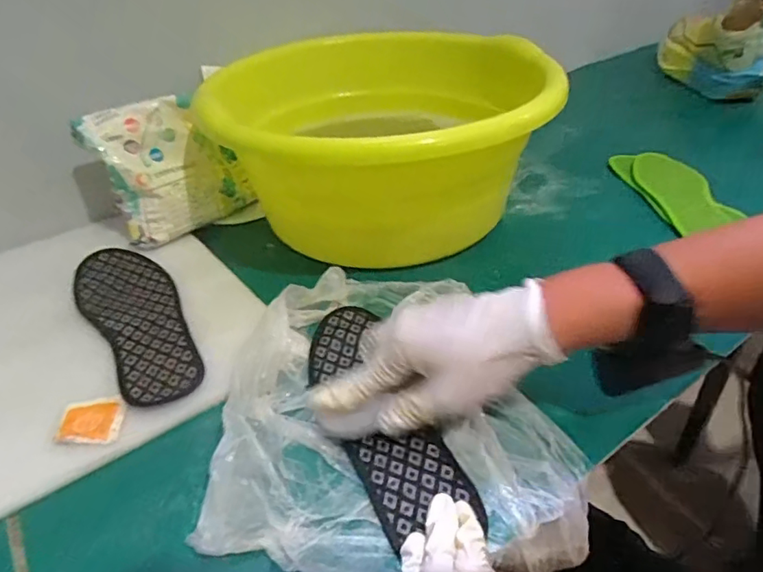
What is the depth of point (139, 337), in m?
0.512
